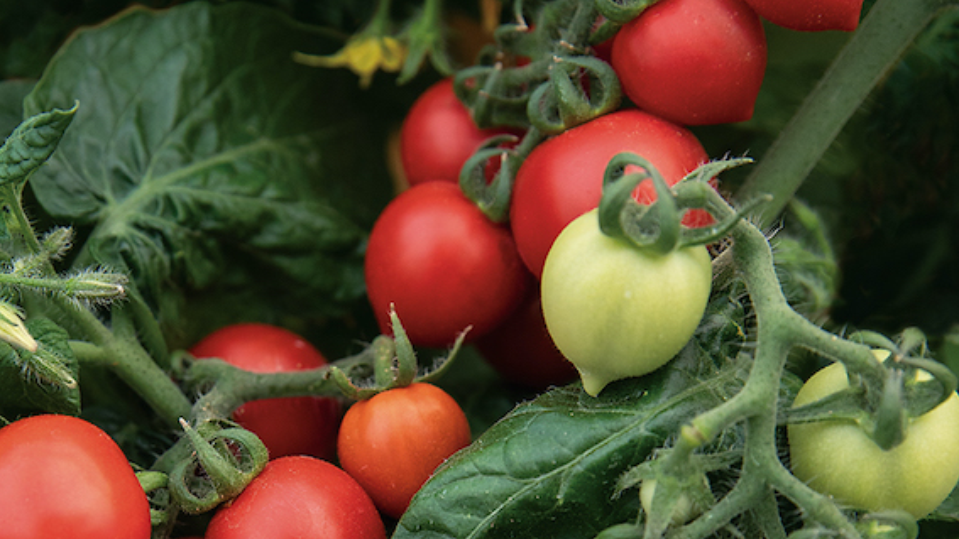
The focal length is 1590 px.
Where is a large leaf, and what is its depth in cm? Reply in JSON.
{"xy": [511, 511], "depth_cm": 25.2}
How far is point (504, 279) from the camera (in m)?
0.295
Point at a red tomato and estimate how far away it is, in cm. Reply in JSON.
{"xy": [51, 519], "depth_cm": 24.5}
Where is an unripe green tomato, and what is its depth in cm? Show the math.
Position in the image: (619, 301)
Opposite edges: (542, 289), (702, 315)
Size in the image = sqrt((702 - 542)^2 + (315 - 289)^2) = 162 px
Real size ≈ 2.4 cm
Distance from the camera = focal length * real size / size in the image = 1590 * 2.4 / 162 = 23.6 cm
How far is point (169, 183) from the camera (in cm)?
32.8
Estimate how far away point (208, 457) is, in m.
0.266
